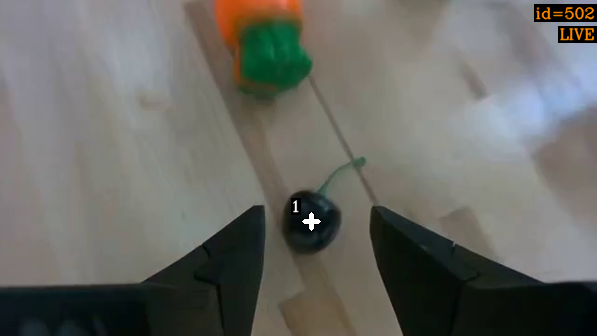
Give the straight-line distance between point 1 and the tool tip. Roughly 0.009 m.
